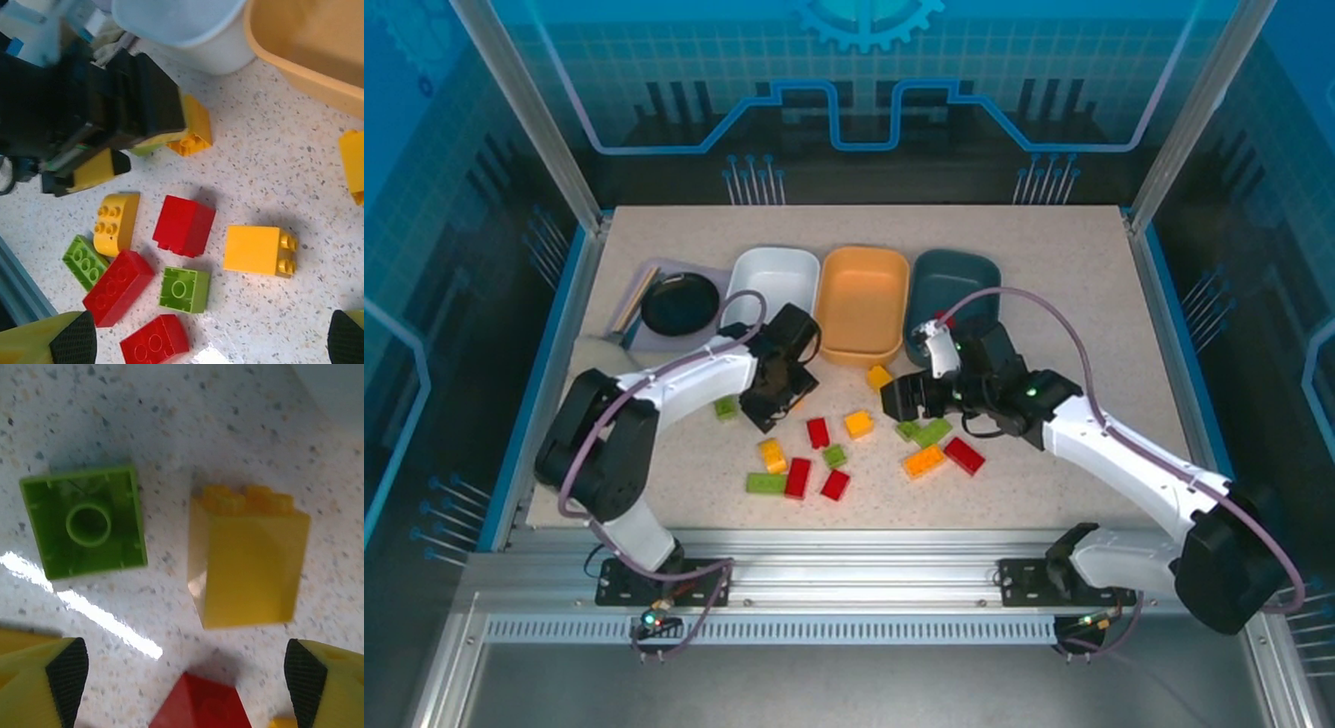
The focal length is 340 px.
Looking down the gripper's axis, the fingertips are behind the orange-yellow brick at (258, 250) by 12.1 cm.
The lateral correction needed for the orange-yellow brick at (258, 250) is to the right.
